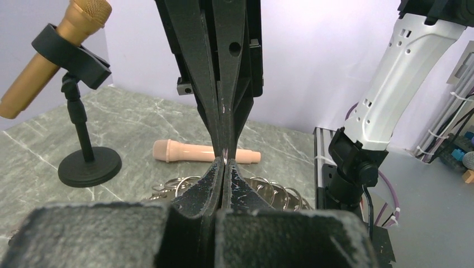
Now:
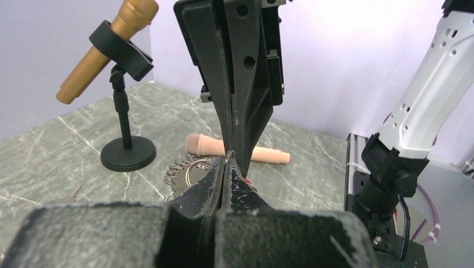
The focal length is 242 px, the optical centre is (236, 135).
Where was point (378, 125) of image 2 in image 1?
[341, 118]
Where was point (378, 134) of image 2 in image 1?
[343, 128]
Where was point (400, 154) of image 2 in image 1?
[363, 147]
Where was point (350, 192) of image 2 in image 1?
[320, 185]
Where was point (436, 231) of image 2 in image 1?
[397, 214]
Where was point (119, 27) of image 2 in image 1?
[68, 31]
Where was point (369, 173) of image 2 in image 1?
[336, 165]
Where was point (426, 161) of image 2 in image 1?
[386, 152]
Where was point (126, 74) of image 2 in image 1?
[80, 82]
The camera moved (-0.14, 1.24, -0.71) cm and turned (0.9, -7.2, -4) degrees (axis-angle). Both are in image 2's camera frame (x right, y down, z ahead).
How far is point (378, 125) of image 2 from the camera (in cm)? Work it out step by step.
Match in image 1: (341, 118)
Lens distortion: small
Without the rotation = (341, 118) rotated by (-0.9, 7.2, 4) degrees = (380, 130)
Disparity in y = 130 - 125 = 5 px, too small to triangulate
Depth by eye ~ 67.5 cm
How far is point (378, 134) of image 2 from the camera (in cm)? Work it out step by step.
Match in image 1: (343, 128)
Lens distortion: small
Without the rotation = (343, 128) rotated by (-0.9, 7.2, 4) degrees = (382, 141)
Disparity in y = 141 - 134 = 7 px, too small to triangulate
Depth by eye ~ 40.5 cm
